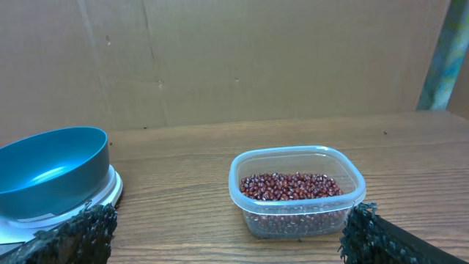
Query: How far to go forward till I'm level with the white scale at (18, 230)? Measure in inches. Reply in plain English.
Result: For the fingertips to be even with the white scale at (18, 230), the arm must advance 6.0 in.
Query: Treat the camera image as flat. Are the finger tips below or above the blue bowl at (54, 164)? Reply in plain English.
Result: The finger tips appear below the blue bowl at (54, 164) in the camera image.
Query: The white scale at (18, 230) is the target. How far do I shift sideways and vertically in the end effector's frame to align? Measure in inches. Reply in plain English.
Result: The sideways and vertical offset from the gripper's axis to the white scale at (18, 230) is 11.0 in to the left and 6.9 in down.
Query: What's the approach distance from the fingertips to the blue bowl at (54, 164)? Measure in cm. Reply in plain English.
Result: Measured along the approach axis, the fingertips are short of the blue bowl at (54, 164) by 26.0 cm.
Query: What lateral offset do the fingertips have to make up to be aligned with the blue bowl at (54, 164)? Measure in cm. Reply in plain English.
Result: The side offset from the fingertips to the blue bowl at (54, 164) works out to 29.8 cm to the left.
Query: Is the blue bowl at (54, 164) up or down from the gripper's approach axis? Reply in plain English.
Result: In the gripper's frame, the vertical direction toward the blue bowl at (54, 164) is down.
